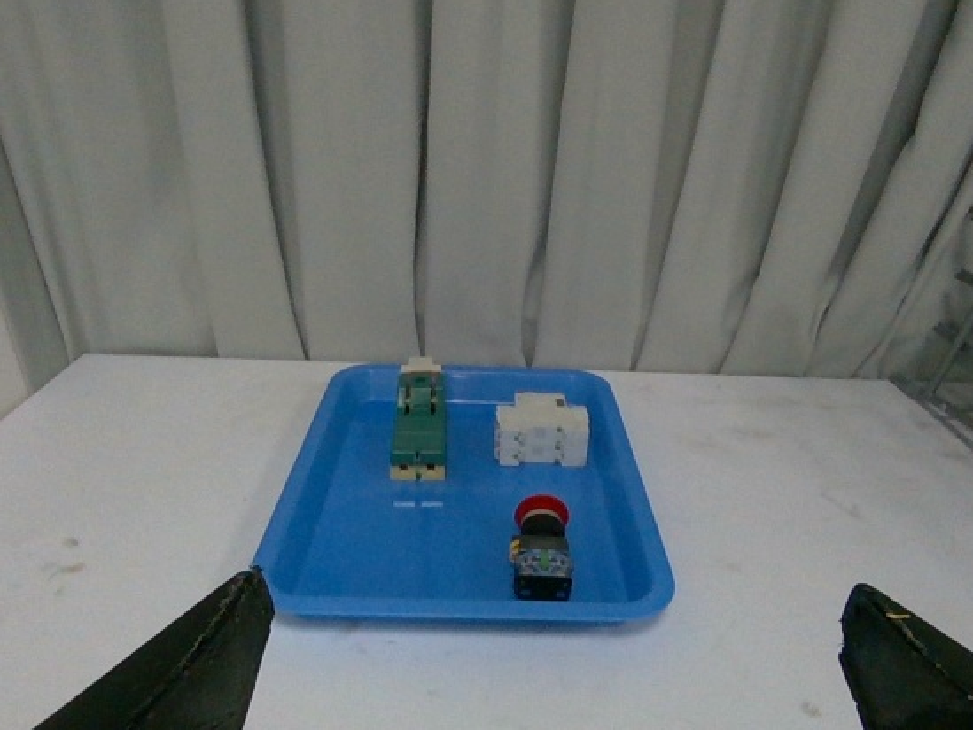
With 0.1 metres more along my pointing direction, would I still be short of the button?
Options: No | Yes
Yes
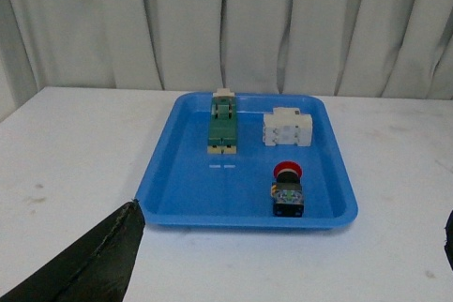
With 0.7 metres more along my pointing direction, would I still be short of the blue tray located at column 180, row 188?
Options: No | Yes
No
